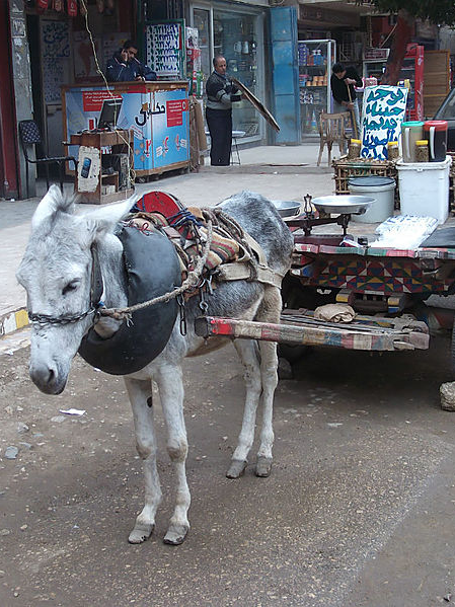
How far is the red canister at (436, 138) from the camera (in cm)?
579.3
